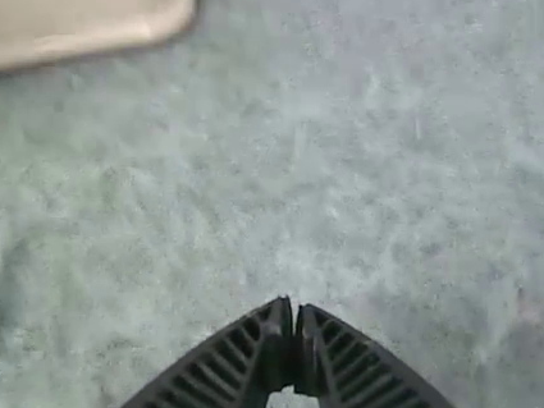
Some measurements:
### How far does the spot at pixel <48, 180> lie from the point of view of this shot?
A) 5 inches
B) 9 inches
B) 9 inches

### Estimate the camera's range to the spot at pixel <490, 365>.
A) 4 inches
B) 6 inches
B) 6 inches

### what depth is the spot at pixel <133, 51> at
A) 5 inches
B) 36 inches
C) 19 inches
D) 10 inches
D) 10 inches

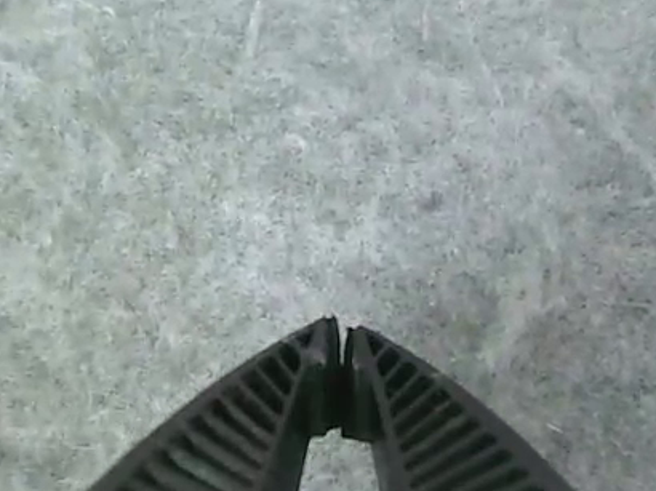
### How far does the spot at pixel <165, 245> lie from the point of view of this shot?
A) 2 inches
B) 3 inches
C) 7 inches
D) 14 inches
C) 7 inches

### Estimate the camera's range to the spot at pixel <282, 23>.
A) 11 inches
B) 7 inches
B) 7 inches

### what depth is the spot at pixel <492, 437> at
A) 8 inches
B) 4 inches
B) 4 inches

